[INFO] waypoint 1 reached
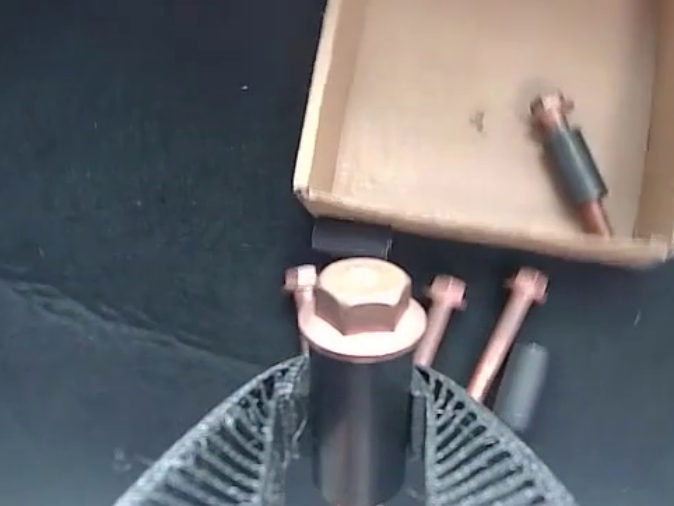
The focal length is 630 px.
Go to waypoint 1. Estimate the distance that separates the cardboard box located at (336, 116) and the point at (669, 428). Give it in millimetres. The 3D distance between the cardboard box located at (336, 116) and the point at (669, 428) comes to 201 mm.
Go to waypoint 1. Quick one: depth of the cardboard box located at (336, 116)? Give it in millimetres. The camera is separated from the cardboard box located at (336, 116) by 294 mm.
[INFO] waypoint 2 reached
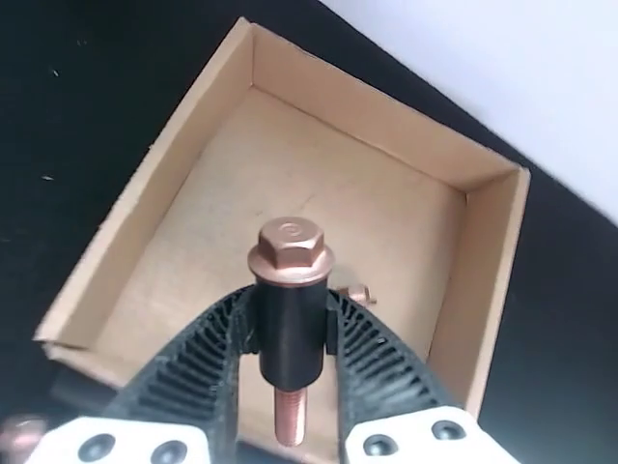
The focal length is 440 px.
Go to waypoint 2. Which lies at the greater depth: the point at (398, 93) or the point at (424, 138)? Measured from the camera, the farther of the point at (398, 93) and the point at (424, 138) is the point at (398, 93).
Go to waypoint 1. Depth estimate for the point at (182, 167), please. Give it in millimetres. The point at (182, 167) sits 332 mm from the camera.
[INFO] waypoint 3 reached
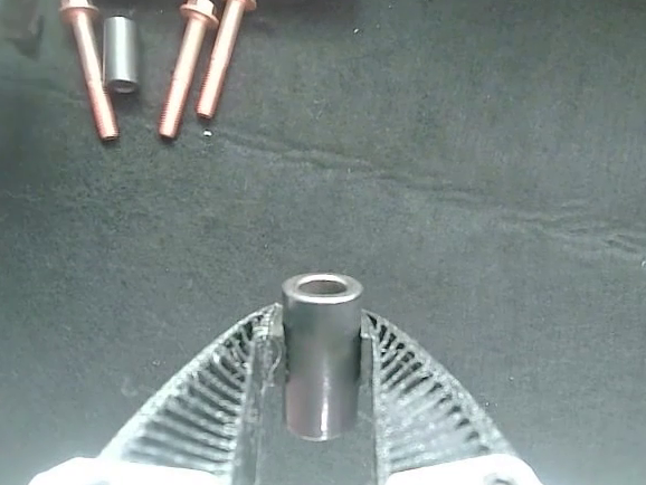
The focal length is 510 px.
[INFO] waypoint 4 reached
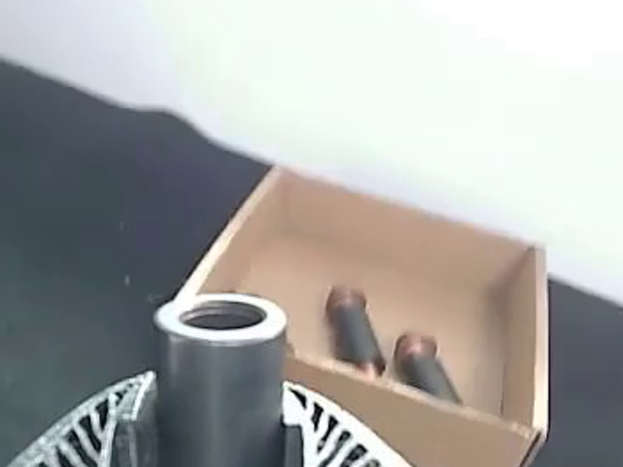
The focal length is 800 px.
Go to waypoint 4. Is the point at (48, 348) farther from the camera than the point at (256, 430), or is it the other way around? Seen from the camera, of the point at (48, 348) and the point at (256, 430) the further one is the point at (48, 348).
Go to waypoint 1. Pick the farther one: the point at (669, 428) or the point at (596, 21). Comparing the point at (596, 21) and the point at (669, 428), the more distant object is the point at (596, 21).
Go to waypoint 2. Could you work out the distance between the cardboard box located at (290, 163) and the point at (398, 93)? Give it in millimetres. The actual distance between the cardboard box located at (290, 163) and the point at (398, 93) is close to 88 mm.
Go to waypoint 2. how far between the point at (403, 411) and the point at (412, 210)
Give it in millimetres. In the real scene, the point at (403, 411) and the point at (412, 210) are separated by 173 mm, point to point.
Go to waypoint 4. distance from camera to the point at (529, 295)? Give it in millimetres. The point at (529, 295) is at a depth of 428 mm.
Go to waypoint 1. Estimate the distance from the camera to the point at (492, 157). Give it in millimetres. Seen from the camera, the point at (492, 157) lies at a depth of 303 mm.
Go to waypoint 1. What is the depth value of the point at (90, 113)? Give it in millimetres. The camera is separated from the point at (90, 113) by 347 mm.
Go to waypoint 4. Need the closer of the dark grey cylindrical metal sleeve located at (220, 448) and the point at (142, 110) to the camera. Looking at the dark grey cylindrical metal sleeve located at (220, 448) and the point at (142, 110), what sits nearer the lens is the dark grey cylindrical metal sleeve located at (220, 448).
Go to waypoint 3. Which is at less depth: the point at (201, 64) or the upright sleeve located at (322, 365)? Comparing how far the point at (201, 64) and the upright sleeve located at (322, 365) are from the camera, the nearer is the upright sleeve located at (322, 365).
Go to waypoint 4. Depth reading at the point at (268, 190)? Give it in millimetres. From the lens, the point at (268, 190) is about 430 mm away.
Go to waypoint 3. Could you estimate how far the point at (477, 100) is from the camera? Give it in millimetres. Along the camera's viewing axis, the point at (477, 100) is 302 mm out.
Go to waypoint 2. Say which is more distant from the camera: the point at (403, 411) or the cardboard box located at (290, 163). For the point at (403, 411) versus the cardboard box located at (290, 163), the deeper object is the cardboard box located at (290, 163).
